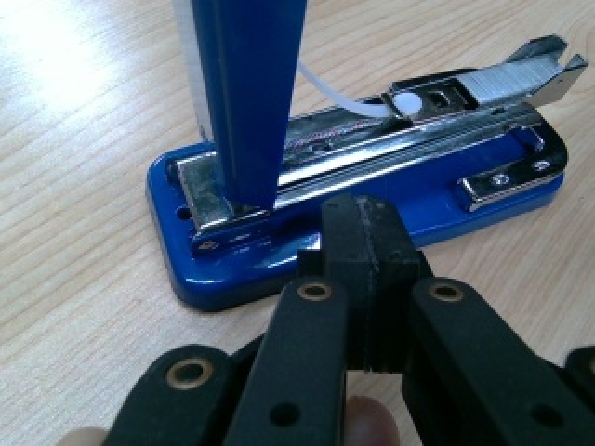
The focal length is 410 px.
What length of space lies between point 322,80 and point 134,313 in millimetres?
108

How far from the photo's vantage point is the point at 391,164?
11.1 cm

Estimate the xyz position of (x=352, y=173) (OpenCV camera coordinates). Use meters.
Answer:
(0.015, -0.013, 0.109)

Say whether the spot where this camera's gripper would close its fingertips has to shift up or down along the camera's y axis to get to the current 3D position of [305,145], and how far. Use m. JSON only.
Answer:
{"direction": "up", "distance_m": 0.028}

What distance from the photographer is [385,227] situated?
0.07m

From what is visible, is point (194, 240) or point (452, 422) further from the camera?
point (194, 240)

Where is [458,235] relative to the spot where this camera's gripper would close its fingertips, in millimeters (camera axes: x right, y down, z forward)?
(36, -4, 12)

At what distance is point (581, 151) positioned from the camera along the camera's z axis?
154mm

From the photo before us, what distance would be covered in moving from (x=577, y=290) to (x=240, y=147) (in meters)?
0.11

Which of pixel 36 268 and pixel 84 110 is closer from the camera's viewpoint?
pixel 36 268

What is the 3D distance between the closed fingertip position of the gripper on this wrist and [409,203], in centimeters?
2.4

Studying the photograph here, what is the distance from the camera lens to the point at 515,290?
11.8 cm

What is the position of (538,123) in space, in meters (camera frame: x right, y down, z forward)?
(0.080, -0.033, 0.129)

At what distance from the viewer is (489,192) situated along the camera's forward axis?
11.8cm

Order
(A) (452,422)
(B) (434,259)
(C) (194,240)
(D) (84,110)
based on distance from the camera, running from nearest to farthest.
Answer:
1. (A) (452,422)
2. (C) (194,240)
3. (B) (434,259)
4. (D) (84,110)

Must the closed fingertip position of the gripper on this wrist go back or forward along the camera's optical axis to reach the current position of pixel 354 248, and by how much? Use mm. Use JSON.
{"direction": "back", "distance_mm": 48}

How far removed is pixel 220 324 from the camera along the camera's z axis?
106 mm

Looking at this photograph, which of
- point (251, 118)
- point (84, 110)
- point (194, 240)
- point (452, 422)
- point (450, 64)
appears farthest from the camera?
point (450, 64)

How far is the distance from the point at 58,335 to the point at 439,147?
0.368 ft

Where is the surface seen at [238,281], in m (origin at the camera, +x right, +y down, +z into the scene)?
(-0.015, 0.015, 0.102)

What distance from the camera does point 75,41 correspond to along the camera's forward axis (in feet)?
0.53

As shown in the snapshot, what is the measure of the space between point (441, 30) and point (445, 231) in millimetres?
121

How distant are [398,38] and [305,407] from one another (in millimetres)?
185

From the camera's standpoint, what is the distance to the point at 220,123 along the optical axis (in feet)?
0.26

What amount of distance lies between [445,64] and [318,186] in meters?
0.11

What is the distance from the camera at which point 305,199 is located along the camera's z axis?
0.346 ft

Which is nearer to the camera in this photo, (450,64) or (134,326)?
(134,326)
